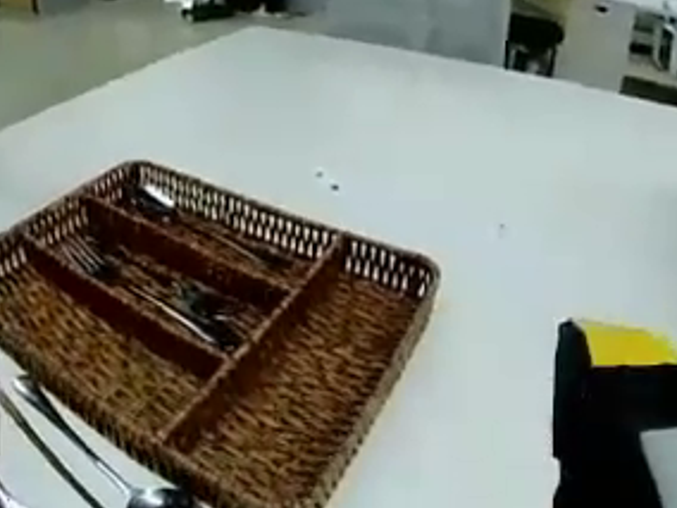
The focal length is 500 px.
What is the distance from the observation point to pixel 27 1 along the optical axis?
12.836ft

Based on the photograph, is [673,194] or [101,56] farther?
[101,56]

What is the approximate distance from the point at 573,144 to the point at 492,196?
24.0cm

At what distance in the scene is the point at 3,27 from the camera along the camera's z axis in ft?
12.128

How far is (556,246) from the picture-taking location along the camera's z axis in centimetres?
52.8

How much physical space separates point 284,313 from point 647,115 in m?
0.845

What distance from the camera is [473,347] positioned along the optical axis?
1.373 ft

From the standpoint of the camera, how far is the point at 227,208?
49.7 cm

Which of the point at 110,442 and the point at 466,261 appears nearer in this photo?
the point at 110,442

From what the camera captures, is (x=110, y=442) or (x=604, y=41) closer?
(x=110, y=442)

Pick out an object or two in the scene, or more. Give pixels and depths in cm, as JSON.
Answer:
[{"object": "basket", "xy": [299, 454], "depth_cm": 33.0}]

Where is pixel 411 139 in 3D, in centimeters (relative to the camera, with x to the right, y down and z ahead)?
(10.6, -16.1, 70.8)

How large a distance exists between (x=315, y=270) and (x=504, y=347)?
17.6 cm

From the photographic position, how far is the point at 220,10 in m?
4.005

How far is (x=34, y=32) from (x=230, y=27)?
6.137 feet

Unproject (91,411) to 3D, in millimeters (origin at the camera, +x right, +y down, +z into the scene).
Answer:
(-159, 118, 305)

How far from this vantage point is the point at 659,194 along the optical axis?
24.19 inches

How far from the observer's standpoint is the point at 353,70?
0.929 meters
